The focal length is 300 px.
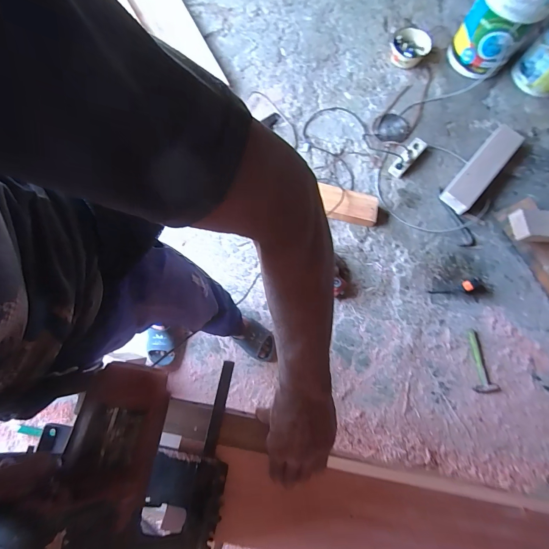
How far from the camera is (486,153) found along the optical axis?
55.99 inches

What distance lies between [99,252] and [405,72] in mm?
1752

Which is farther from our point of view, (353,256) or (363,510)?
(353,256)

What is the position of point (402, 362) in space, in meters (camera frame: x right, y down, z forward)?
(0.505, 0.349, 1.204)

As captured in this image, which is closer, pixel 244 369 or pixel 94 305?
pixel 94 305

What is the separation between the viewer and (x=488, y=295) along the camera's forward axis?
126.6 centimetres

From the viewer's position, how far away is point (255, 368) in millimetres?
1189

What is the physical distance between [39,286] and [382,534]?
0.517 meters

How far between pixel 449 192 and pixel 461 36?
80.0cm

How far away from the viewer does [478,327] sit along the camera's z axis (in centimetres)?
123.5

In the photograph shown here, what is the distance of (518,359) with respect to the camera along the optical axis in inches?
47.88

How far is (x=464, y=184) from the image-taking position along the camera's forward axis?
1361 millimetres

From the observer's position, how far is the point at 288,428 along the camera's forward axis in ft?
1.185

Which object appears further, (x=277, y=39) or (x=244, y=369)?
(x=277, y=39)

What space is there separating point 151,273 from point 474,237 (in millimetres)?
1362

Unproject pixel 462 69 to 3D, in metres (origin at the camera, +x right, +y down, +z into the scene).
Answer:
(0.932, -1.014, 1.506)

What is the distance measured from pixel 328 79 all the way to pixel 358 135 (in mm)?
366

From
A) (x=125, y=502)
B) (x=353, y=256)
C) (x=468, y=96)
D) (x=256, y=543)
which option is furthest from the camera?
(x=468, y=96)

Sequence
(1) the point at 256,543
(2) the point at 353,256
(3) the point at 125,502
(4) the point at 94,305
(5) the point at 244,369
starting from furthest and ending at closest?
(2) the point at 353,256 > (5) the point at 244,369 > (1) the point at 256,543 > (4) the point at 94,305 > (3) the point at 125,502

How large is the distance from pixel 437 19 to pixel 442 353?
1.749m

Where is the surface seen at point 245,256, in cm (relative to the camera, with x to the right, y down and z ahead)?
(-12.6, -7.6, 131.1)

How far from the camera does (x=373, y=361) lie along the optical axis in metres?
1.210

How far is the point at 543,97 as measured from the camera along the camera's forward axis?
4.916 ft
